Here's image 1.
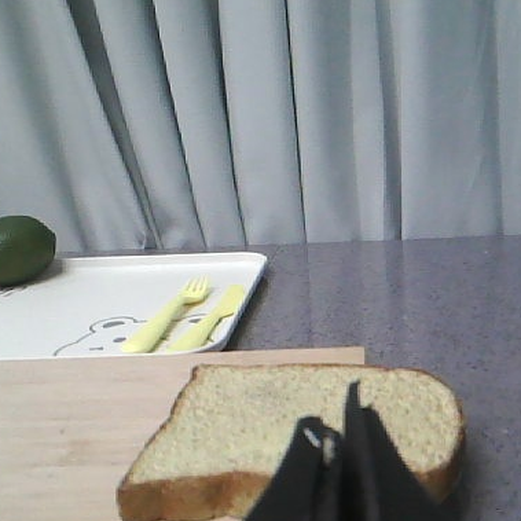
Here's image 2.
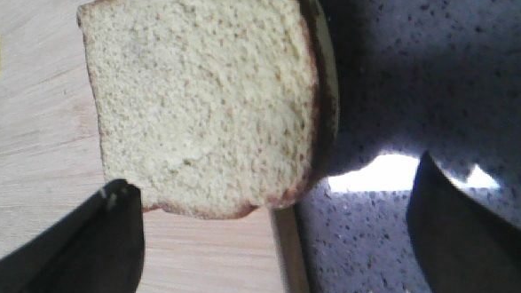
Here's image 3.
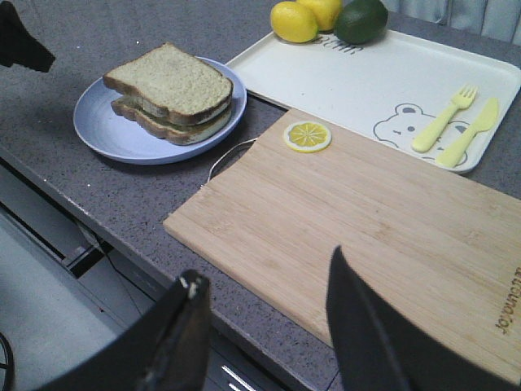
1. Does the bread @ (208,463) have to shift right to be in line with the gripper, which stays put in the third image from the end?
Yep.
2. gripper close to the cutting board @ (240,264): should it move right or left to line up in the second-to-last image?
left
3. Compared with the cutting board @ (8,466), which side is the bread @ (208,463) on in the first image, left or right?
right
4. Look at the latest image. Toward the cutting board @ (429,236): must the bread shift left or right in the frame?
right
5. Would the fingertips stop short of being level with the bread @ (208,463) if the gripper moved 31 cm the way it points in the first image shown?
Nope.
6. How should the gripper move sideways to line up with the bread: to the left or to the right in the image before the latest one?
left
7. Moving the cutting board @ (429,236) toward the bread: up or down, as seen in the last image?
up
